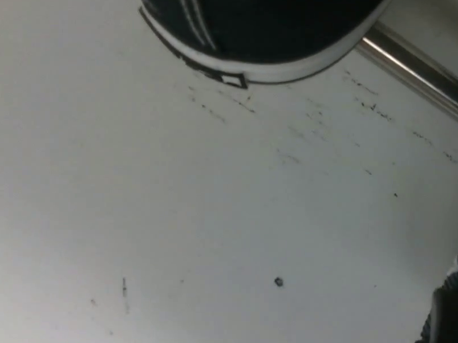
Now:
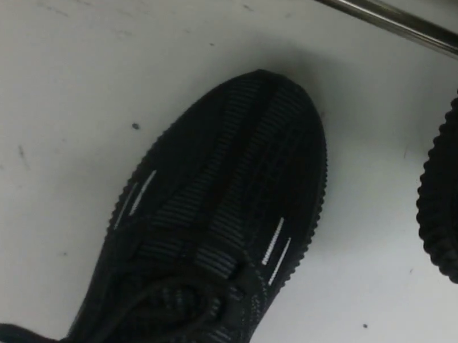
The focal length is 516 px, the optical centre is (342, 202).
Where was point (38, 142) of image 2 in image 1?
[155, 286]
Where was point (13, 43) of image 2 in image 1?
[157, 150]
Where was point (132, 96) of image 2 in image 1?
[291, 251]
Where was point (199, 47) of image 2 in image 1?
[390, 203]
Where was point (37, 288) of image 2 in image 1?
out of view
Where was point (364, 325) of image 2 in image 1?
out of view
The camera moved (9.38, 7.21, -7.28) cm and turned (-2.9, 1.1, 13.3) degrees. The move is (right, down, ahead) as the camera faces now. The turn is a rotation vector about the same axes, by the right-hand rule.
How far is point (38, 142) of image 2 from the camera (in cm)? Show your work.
Match in image 1: (155, 286)
Lens distortion: small
With the camera's turn undone = (155, 286) rotated by (2.9, -1.1, -13.3) degrees = (167, 302)
Shift in y = 302 - 142 = 160 px
Pixels from centre = 302 - 202 = 100 px
Depth = (focal length · move down - pixels from centre · move ahead) / shift = (516 · 7.21 - 100 · (-7.28)) / 160 = (3720.36 - (-728)) / 160 = 4448.36 / 160 = 27.8 cm
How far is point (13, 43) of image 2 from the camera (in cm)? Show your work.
Match in image 1: (157, 150)
Lens distortion: small
With the camera's turn undone = (157, 150) rotated by (2.9, -1.1, -13.3) degrees = (135, 169)
Shift in y = 169 - 43 = 126 px
Pixels from centre = 169 - 202 = -33 px
Depth = (focal length · move down - pixels from centre · move ahead) / shift = (516 · 7.21 - (-33) · (-7.28)) / 126 = (3720.36 - 240.24) / 126 = 3480.12 / 126 = 27.6 cm
